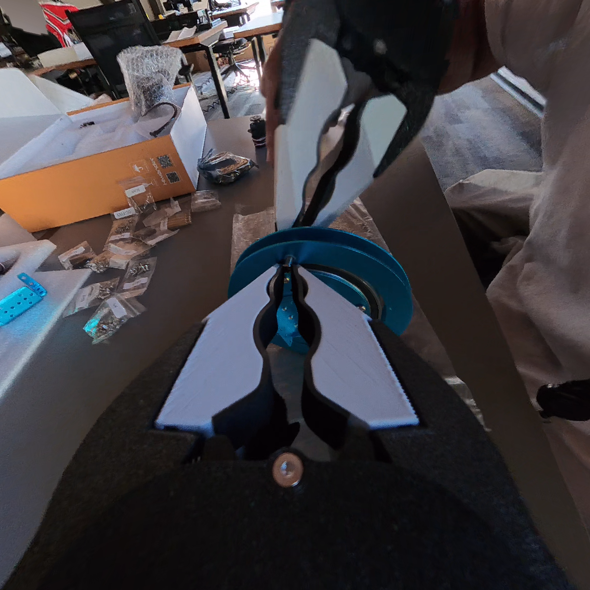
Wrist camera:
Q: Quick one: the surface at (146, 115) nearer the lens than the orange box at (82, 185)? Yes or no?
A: no
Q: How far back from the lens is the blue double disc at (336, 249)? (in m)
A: 0.142 m
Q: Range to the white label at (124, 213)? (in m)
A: 0.423 m
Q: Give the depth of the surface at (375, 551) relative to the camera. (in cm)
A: 4.2 cm
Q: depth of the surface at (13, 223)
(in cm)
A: 47.7 cm
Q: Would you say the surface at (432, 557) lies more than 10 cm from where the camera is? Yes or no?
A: no
